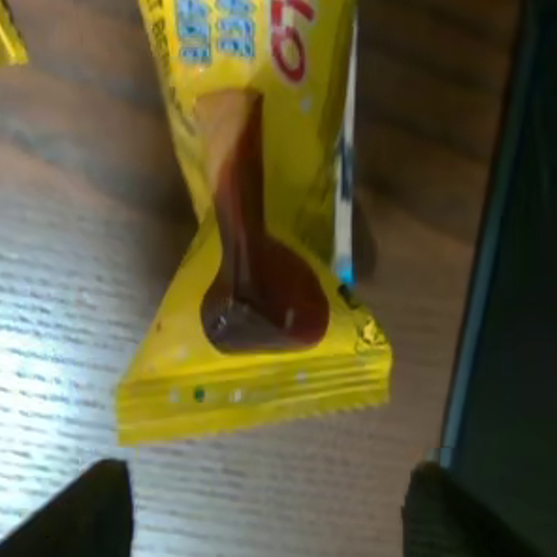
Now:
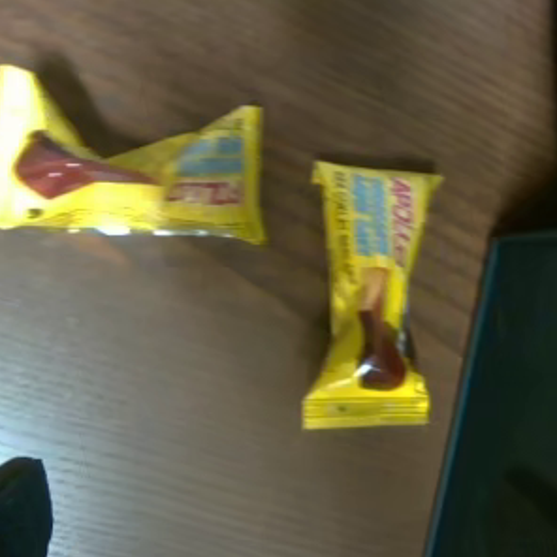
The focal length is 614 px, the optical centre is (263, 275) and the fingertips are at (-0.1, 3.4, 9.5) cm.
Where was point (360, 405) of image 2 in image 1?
[239, 384]
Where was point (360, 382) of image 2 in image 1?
[217, 346]
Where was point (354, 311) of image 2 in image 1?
[209, 193]
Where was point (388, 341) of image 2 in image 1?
[277, 253]
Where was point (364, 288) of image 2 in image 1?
[207, 143]
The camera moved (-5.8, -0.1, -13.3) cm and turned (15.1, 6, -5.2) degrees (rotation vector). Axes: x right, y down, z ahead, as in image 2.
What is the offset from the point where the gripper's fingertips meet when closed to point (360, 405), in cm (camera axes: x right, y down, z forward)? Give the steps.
Match in image 1: (239, 384)
Lens distortion: small
Without the rotation = (239, 384) rotated by (-15.1, -6, 5.2) degrees = (150, 560)
Shift in x = 150 − 360 = -210 px
Pixels from centre = 150 − 263 = -113 px
Depth = (focal length × move right − pixels from centre × move ahead) ÷ shift = (614 × (-5.8) − (-113) × (-13.3)) ÷ (-210) = (-3561.2 − 1502.9) ÷ (-210) = -5064.1 ÷ (-210) = 24.1 cm
Right of the camera = (x − centre x) × depth ÷ focal length = (360 − 263) × 24.1 ÷ 614 = 3.8 cm
Down from the camera = (y − centre y) × depth ÷ focal length = (405 − 275) × 24.1 ÷ 614 = 5.1 cm
From the fingertips = (right, down, depth) − fingertips = (3.8, 5.1, 24.1) − (-0.1, 3.4, 9.5) = (3.9, 1.7, 14.6) cm
Is that point where the fingertips would close? no
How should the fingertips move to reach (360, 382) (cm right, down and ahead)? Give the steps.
Match in image 1: (217, 346)
Lens distortion: small
Without the rotation = (217, 346) rotated by (-15.1, -6, 5.2) degrees = (131, 514)
Shift in x = 131 − 360 = -229 px
Pixels from centre = 131 − 263 = -132 px
Depth = (focal length × move right − pixels from centre × move ahead) ÷ shift = (614 × (-5.8) − (-132) × (-13.3)) ÷ (-229) = (-3561.2 − 1755.6) ÷ (-229) = -5316.8 ÷ (-229) = 23.2 cm
Right of the camera = (x − centre x) × depth ÷ focal length = (360 − 263) × 23.2 ÷ 614 = 3.7 cm
Down from the camera = (y − centre y) × depth ÷ focal length = (382 − 275) × 23.2 ÷ 614 = 4.0 cm
From the fingertips = (right, down, depth) − fingertips = (3.7, 4.0, 23.2) − (-0.1, 3.4, 9.5) = (3.8, 0.6, 13.7) cm
Is that point where the fingertips would close? no
